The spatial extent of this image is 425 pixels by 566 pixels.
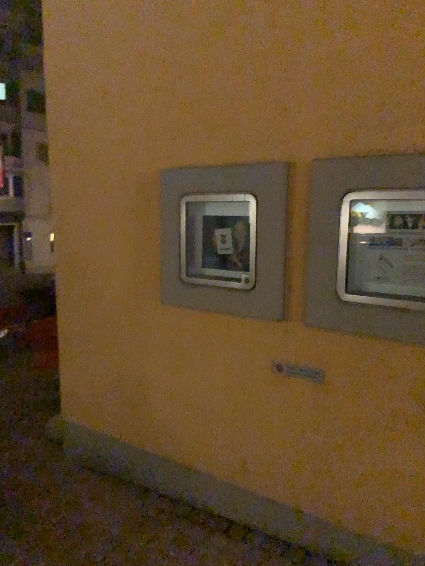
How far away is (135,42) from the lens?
8.08 ft

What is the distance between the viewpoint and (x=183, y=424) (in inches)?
101

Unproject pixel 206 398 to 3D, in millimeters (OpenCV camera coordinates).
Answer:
(-29, 626, 2453)

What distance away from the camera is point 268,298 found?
6.98 ft

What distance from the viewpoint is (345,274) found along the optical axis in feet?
6.53

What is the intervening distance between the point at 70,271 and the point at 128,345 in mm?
615

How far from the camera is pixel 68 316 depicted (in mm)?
3006

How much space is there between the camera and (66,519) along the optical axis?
8.27 ft

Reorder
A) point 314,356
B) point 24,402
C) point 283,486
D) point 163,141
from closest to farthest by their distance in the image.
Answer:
1. point 314,356
2. point 283,486
3. point 163,141
4. point 24,402

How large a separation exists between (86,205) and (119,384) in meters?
1.08

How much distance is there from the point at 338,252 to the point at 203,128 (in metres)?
0.90

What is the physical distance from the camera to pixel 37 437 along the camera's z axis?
3.77 metres

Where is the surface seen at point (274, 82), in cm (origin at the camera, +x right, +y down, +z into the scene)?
(27, -84, 204)

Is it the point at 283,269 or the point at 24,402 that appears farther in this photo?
the point at 24,402

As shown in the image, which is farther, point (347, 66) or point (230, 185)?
point (230, 185)

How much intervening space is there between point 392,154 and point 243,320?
0.97 m

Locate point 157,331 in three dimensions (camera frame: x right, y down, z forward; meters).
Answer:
(-0.30, 0.30, 2.60)

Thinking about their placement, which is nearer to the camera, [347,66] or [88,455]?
[347,66]

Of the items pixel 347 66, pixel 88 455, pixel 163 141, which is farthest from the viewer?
pixel 88 455

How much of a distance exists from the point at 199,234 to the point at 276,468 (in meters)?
1.19

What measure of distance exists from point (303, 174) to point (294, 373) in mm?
880

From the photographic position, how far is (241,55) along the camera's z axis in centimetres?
212

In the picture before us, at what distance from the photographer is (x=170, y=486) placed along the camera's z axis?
267cm
